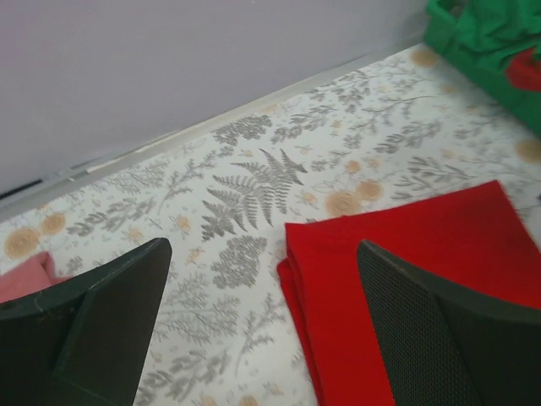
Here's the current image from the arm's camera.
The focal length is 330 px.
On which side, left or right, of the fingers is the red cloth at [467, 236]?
right

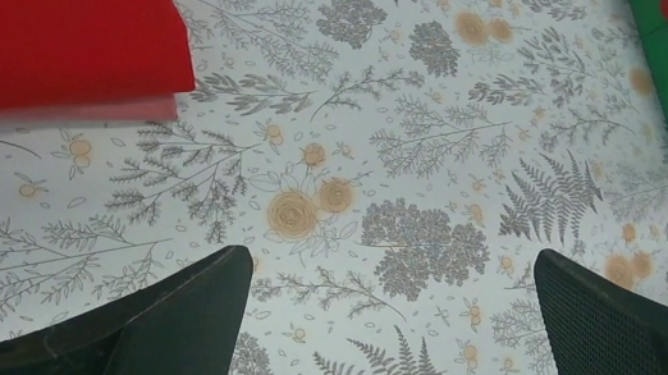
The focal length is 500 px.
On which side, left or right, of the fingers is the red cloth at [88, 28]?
left

